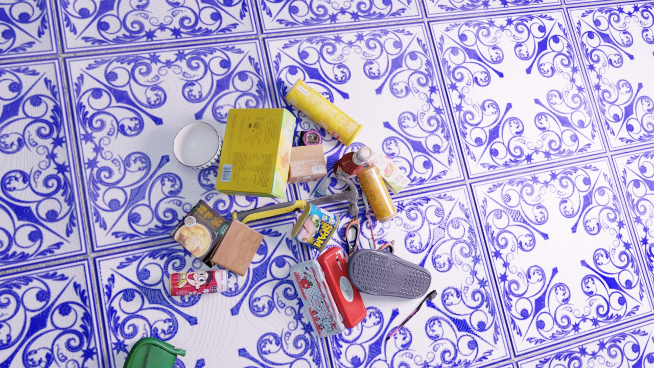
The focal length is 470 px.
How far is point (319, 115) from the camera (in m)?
1.206
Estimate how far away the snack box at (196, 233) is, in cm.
113.7
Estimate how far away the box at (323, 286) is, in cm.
115.1
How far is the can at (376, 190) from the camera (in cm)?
122.9
